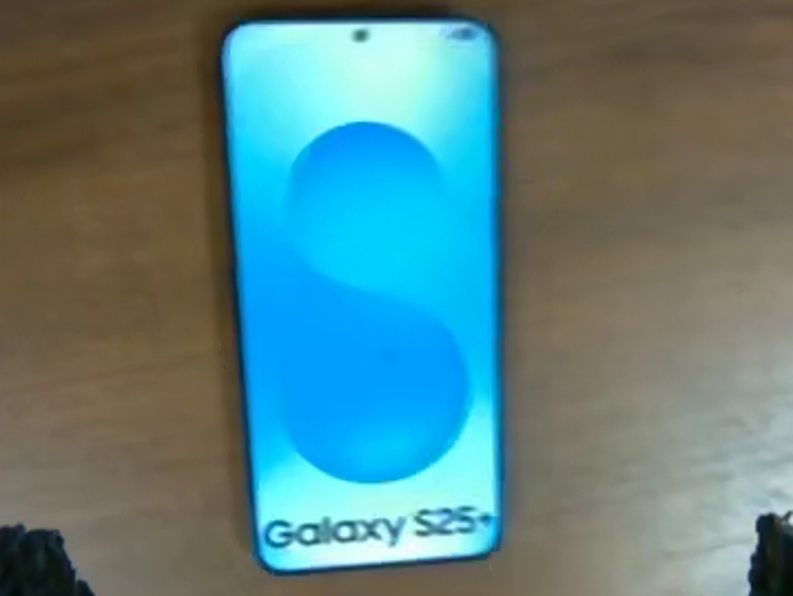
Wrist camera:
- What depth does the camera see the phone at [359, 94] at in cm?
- about 19.5cm
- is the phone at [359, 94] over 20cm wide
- no
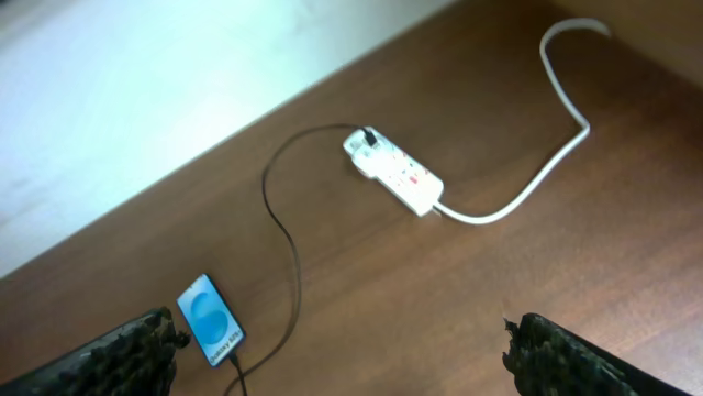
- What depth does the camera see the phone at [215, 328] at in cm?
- about 59.7cm
